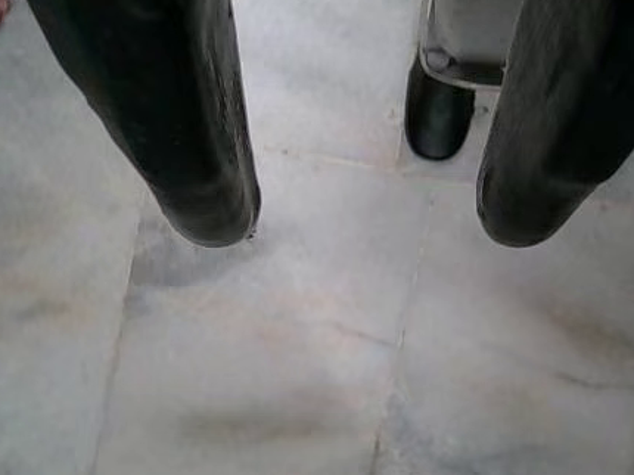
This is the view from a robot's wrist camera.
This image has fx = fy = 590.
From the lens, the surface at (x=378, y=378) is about sixty-four centimetres away.
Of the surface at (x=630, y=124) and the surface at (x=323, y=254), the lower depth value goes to the surface at (x=630, y=124).
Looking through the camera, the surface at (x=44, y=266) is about seventy centimetres away.
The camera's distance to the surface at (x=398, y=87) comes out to sixty-four centimetres.
